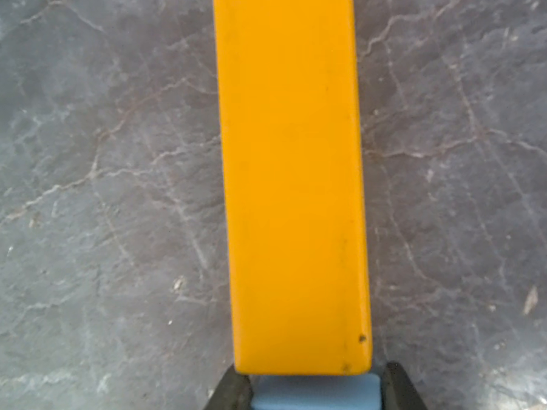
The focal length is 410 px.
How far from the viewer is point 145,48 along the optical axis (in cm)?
10.6

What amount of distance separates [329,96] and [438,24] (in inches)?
1.30

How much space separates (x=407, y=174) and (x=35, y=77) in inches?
3.97

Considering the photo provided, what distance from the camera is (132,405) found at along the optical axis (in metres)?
0.118

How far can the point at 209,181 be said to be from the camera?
10.6 cm

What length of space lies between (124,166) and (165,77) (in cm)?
2.4

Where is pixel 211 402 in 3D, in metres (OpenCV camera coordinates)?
(-0.012, 0.036, 0.087)

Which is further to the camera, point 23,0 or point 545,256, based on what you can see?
point 23,0

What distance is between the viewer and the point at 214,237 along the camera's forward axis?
107mm

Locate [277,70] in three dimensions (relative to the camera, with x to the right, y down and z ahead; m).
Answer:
(0.001, -0.026, 0.083)

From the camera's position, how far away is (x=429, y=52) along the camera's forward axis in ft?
0.293

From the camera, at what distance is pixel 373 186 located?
96mm

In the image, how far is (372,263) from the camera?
0.098 metres

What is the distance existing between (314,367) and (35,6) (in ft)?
0.366

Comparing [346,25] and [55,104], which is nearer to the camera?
[346,25]

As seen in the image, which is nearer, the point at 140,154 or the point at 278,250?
the point at 278,250

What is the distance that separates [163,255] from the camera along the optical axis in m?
0.111

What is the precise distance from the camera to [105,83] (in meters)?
0.110

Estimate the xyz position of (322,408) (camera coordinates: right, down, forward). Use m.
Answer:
(0.010, 0.038, 0.086)

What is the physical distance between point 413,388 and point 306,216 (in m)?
0.040

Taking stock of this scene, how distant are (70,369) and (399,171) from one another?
10.1cm
